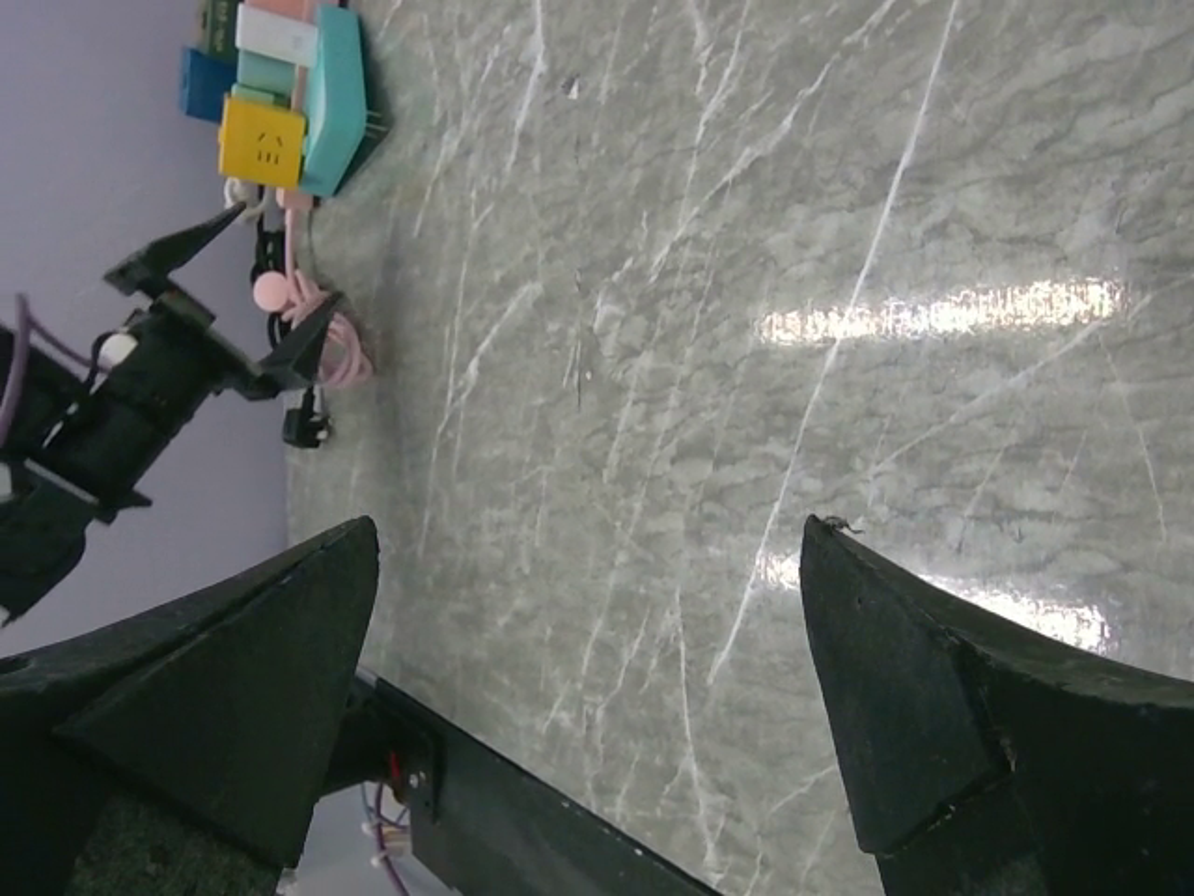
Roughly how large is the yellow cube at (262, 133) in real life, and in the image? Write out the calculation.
Physical size: about 6.1 cm
Opposite edges: (253, 181), (268, 106)
Size in pixels = sqrt((268 - 253)^2 + (181 - 106)^2) = 76 px
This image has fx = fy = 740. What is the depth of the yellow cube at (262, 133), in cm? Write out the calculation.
Distance = focal length * physical size / size in pixels = 740 * 6.1 / 76 = 59.4 cm
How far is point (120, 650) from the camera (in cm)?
8.1
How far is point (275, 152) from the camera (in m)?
0.602
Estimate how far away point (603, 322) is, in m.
0.400
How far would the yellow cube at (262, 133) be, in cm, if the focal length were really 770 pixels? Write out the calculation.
Distance = focal length * physical size / size in pixels = 770 * 6.1 / 76 = 61.8 cm
